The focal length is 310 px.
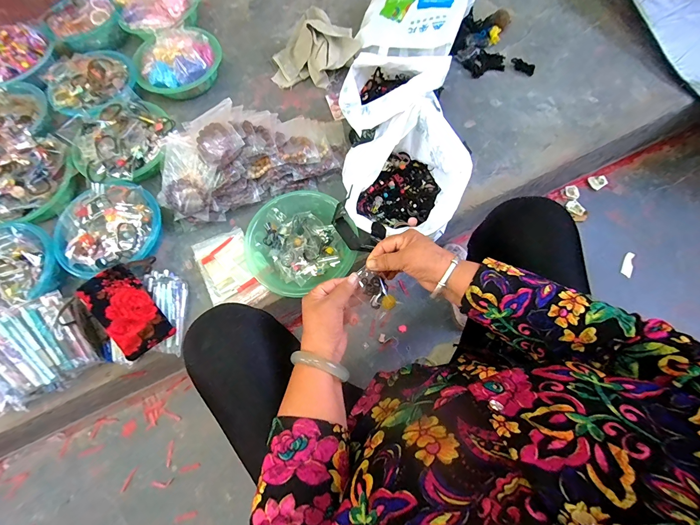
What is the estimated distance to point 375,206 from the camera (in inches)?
28.47

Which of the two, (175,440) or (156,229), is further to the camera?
(175,440)

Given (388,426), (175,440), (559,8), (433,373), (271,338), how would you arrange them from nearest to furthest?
(388,426) → (433,373) → (271,338) → (175,440) → (559,8)

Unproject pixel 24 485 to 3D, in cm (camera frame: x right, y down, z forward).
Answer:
(-79.9, 54.8, 76.8)

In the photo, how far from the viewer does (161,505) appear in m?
0.734

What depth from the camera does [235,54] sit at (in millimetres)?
981

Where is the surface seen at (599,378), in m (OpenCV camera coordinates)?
(0.201, 0.094, 0.253)

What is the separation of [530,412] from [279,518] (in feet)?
0.792

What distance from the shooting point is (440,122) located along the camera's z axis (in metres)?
0.599

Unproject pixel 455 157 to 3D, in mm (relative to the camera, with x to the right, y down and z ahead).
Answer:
(200, -197, 590)

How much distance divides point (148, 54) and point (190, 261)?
1.920 ft

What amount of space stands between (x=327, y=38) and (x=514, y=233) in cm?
74.8

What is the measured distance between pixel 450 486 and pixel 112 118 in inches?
39.23

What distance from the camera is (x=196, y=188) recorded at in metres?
0.701

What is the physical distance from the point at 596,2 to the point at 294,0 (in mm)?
950

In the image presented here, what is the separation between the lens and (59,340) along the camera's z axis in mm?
608

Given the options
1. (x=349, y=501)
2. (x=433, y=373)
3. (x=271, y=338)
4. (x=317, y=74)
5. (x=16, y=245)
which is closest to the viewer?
(x=349, y=501)

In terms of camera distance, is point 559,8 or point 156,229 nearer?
point 156,229

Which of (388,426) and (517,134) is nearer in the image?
(388,426)

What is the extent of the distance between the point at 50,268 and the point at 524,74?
129.4 centimetres

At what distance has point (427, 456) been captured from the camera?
9.32 inches

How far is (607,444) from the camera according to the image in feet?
0.658

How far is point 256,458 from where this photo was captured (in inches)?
15.12
